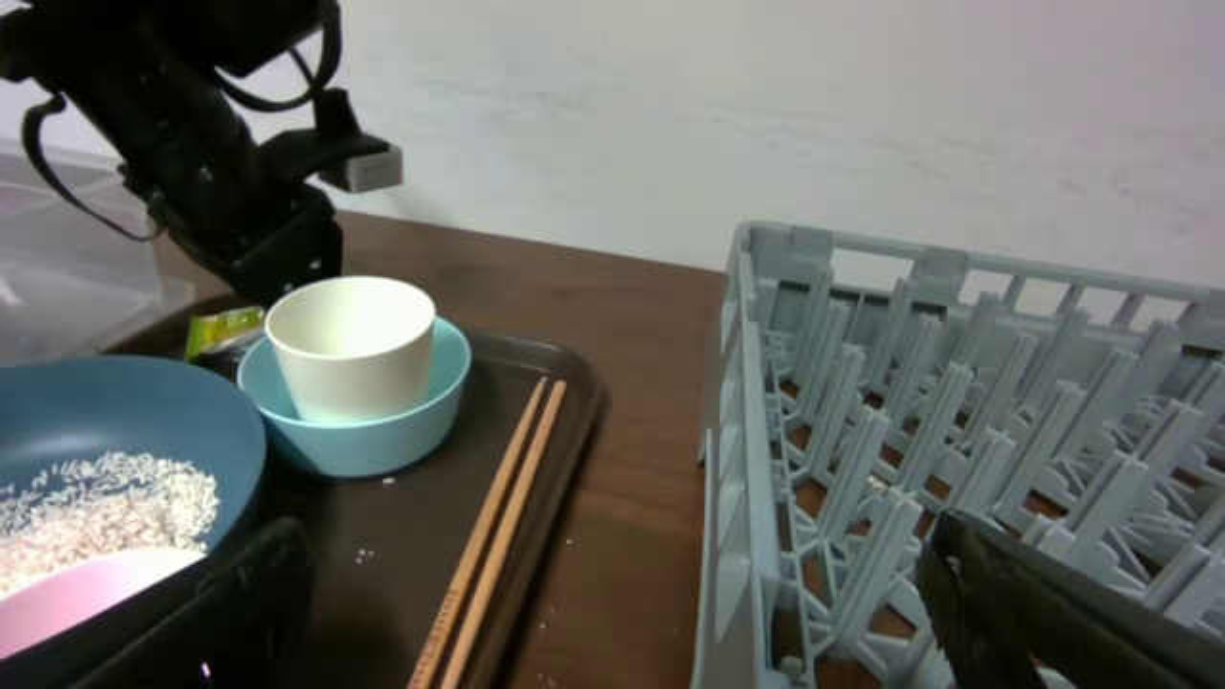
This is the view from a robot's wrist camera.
Operator: To centre the black tray at (406, 519), which direction would be productive to pan, left or right?
Robot: left
Operator: Should someone behind the camera, looking the same way, grab the rice at (129, 500) with their left or right hand to avoid reaching across their body?
Robot: left
Operator: If the white cup at (351, 326) and the rice at (129, 500) traded places in a tray, with the white cup at (351, 326) moving to where the rice at (129, 500) is, which way in the image would the white cup at (351, 326) move, right or left?
Robot: left
Operator: If objects were handed over in order from the top of the image to the bottom, which of the rice at (129, 500) or the white cup at (351, 326) would be handed over last?
Robot: the rice
